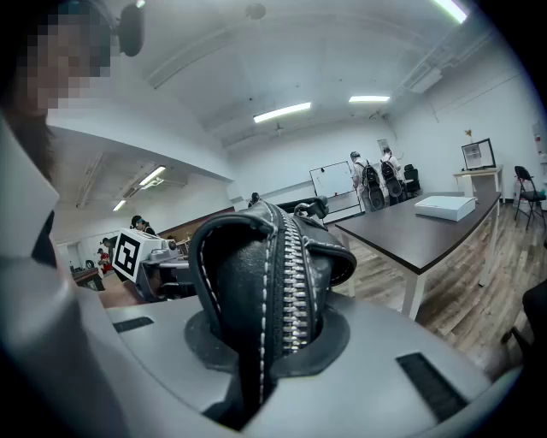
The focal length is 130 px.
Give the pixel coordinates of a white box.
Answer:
(444, 205)

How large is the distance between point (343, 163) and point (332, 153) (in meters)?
0.468

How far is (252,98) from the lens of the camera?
7.388 ft

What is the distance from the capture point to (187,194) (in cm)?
419.0

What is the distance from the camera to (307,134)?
3587 mm

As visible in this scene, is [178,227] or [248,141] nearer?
[248,141]

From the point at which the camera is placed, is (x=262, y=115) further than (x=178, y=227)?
No

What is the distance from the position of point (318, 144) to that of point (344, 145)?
2.748 feet

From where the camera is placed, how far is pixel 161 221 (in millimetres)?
4392

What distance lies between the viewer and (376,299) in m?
0.864

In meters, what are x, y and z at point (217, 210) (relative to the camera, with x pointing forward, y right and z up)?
(4.121, -1.816, 0.250)

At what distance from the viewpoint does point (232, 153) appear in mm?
3900

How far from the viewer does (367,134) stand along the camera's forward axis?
3.292 m

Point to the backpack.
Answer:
(255, 265)

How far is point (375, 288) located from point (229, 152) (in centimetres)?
472.1

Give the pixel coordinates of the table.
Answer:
(418, 227)

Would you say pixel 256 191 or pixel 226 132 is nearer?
pixel 226 132

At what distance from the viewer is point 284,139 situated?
3.686 m

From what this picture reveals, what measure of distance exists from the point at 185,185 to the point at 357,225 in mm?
5191

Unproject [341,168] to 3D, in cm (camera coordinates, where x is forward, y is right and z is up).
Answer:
(346.4, 206.9, 147.6)
